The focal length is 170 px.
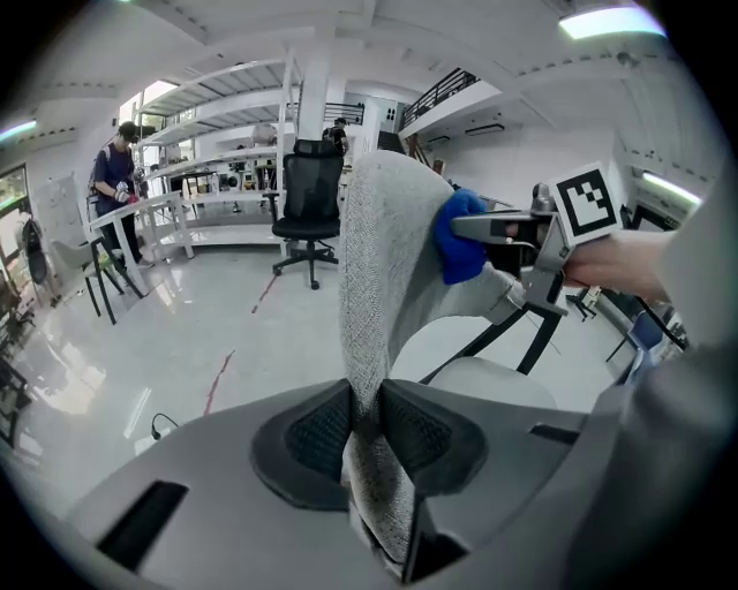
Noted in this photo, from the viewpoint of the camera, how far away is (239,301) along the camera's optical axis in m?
1.099

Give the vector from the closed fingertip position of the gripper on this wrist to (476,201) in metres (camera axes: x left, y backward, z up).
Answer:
(-0.145, -0.090, 0.184)

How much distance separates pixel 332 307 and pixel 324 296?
0.127 metres

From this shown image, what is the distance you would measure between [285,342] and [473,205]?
1.005 metres

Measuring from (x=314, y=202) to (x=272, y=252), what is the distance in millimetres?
761

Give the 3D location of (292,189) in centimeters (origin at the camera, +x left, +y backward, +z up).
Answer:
(63.1, -129.1, 90.6)

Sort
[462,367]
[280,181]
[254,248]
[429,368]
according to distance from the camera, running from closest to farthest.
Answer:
[462,367]
[429,368]
[280,181]
[254,248]

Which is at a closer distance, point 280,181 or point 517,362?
point 517,362

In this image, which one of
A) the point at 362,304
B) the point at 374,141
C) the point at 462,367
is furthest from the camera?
the point at 374,141

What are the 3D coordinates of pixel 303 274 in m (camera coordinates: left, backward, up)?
(0.545, -1.468, 0.177)

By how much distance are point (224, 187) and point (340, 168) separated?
756.5 cm

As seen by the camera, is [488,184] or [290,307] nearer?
[290,307]

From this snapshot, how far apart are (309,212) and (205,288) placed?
109.8cm

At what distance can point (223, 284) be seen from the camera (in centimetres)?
121.6

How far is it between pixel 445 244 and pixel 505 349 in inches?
50.64

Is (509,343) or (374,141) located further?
(374,141)

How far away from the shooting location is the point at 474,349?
437mm

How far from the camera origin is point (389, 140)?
4.939 meters

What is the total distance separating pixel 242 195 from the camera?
4.374ft

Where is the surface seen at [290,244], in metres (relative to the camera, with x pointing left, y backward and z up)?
(0.801, -1.711, 0.530)

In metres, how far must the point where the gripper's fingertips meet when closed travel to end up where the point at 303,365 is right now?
0.833

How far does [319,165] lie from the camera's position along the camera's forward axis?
1.277 metres

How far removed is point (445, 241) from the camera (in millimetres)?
216

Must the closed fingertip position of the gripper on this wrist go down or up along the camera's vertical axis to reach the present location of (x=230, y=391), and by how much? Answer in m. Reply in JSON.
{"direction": "down", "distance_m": 0.395}

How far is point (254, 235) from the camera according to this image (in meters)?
1.673

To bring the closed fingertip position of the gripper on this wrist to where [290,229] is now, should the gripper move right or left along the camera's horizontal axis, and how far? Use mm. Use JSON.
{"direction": "left", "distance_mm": 515}

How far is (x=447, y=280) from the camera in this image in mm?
245
